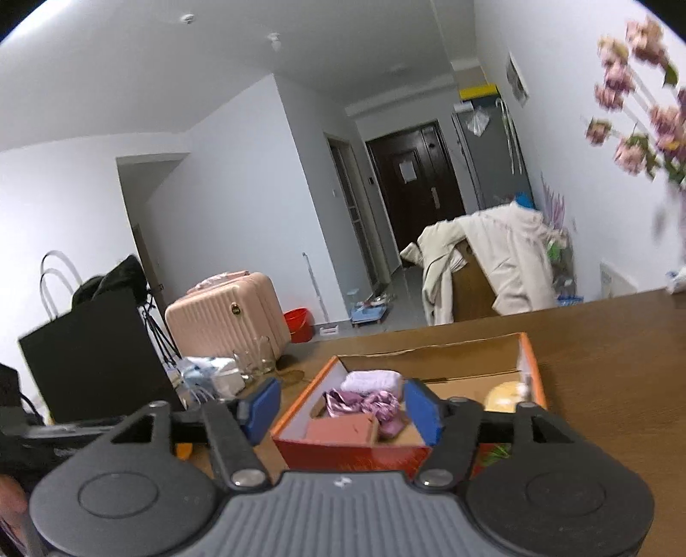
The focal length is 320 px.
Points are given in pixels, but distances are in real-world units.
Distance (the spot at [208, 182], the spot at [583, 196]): 3.47 meters
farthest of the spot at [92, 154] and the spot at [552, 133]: the spot at [92, 154]
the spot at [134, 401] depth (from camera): 0.48 meters
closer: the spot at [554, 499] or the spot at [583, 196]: the spot at [554, 499]
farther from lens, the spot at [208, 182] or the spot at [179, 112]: the spot at [208, 182]
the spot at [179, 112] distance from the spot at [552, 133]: 3.30 meters
